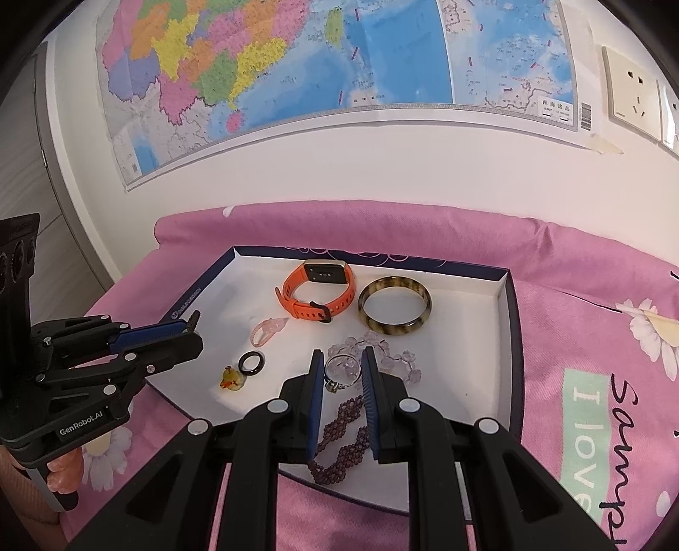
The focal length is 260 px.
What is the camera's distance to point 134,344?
11.3cm

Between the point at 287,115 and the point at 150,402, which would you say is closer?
the point at 150,402

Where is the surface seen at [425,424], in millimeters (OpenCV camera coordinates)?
(25, 40, 69)

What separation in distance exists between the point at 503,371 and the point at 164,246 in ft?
1.987

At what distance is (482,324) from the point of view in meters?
0.187

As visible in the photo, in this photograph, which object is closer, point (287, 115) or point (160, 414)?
point (160, 414)

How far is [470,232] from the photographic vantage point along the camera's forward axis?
24.6 cm

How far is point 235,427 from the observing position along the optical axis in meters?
0.073

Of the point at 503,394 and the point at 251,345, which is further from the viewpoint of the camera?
the point at 251,345

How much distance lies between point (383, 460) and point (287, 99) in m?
0.339

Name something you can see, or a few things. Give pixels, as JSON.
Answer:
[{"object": "silver ring", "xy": [340, 373]}]

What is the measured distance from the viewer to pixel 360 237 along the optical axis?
12.00 inches

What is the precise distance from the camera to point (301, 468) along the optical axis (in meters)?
0.132

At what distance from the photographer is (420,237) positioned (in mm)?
273

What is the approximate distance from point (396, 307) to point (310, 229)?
0.170 m

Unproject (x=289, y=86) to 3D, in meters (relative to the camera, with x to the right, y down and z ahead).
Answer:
(-0.060, -0.241, 0.227)

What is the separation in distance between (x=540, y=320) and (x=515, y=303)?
47 millimetres

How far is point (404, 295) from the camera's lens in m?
0.225
